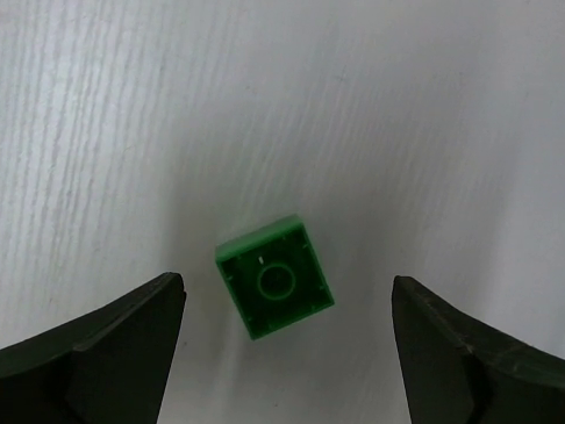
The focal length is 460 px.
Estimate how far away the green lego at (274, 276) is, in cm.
15.7
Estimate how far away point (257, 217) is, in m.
0.170
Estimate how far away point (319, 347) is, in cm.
18.5
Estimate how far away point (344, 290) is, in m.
0.183
